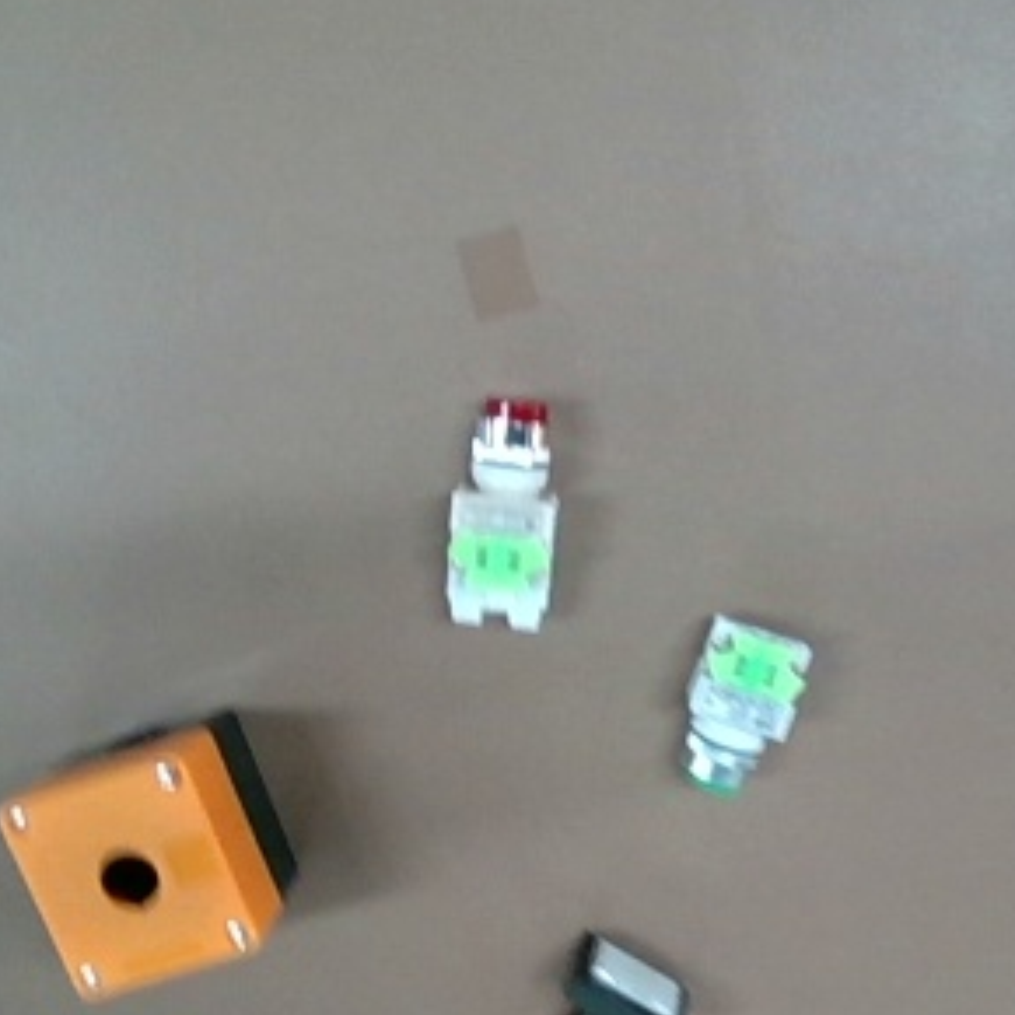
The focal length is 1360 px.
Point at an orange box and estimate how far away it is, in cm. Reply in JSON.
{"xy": [152, 855], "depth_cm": 47.8}
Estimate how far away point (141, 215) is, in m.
0.484
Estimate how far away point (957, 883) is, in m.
0.555
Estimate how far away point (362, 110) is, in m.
0.477
